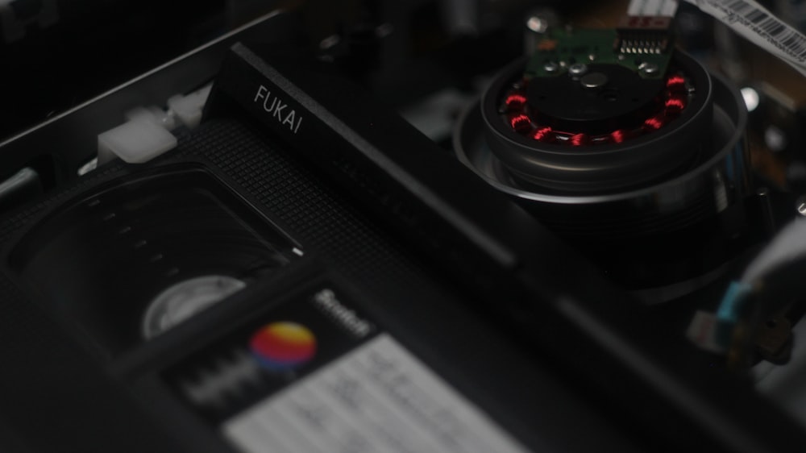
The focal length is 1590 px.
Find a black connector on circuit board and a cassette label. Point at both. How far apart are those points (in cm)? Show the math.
Black connector on circuit board: pixel (643, 35), depth ≈ 32.8 cm
Cassette label: pixel (330, 388), depth ≈ 27.1 cm
Difference across the image ≈ 9.1 cm
Depth difference = 32.8 - 27.1 = 5.7 cm
Straight-line distance = sqrt(difference across the image^2 + depth difference^2) = sqrt(9.1^2 + 5.7^2) = 10.7 cm
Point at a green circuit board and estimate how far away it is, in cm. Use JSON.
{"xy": [605, 48], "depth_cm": 32.9}
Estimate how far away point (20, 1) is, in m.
0.323
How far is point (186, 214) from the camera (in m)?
0.308
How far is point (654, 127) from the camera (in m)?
0.307
